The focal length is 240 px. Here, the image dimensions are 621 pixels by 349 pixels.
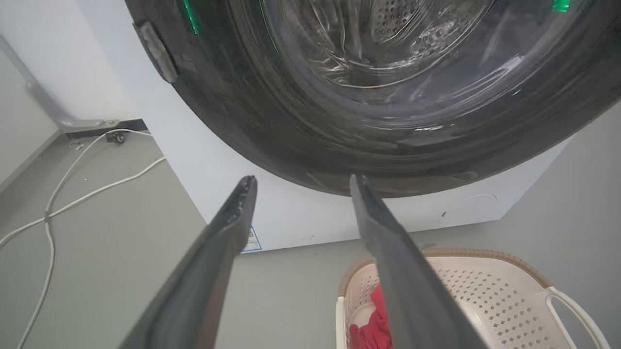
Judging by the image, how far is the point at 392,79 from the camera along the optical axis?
12.21 inches

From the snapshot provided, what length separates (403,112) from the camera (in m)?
0.30

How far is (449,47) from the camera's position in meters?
0.30

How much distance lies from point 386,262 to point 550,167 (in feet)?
2.98

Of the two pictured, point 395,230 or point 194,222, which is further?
point 194,222

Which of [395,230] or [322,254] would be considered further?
[322,254]

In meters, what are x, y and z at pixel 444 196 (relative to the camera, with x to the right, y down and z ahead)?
(0.252, 0.054, 0.440)

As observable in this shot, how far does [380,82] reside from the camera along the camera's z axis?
1.018 feet

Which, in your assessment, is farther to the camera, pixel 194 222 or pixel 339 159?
pixel 194 222

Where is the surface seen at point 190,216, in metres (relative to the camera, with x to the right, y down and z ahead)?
(-0.324, 0.134, 0.647)

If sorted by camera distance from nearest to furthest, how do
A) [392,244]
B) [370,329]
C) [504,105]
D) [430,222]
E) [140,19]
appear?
[392,244] → [140,19] → [504,105] → [370,329] → [430,222]

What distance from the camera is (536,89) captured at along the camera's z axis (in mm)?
258

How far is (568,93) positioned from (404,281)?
1.134ft

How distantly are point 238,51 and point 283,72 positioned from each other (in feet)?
0.15

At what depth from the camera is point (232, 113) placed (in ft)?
0.78

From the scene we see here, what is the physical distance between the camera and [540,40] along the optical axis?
0.785 feet

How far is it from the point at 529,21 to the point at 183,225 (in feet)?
2.48

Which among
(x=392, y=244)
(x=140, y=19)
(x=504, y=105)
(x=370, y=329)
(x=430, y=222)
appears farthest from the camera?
(x=430, y=222)

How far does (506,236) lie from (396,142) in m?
0.46

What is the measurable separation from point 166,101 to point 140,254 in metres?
0.50

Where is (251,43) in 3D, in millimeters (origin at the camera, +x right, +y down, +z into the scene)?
(-52, -111, 212)

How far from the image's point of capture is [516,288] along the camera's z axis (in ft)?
1.16

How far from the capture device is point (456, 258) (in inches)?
14.51
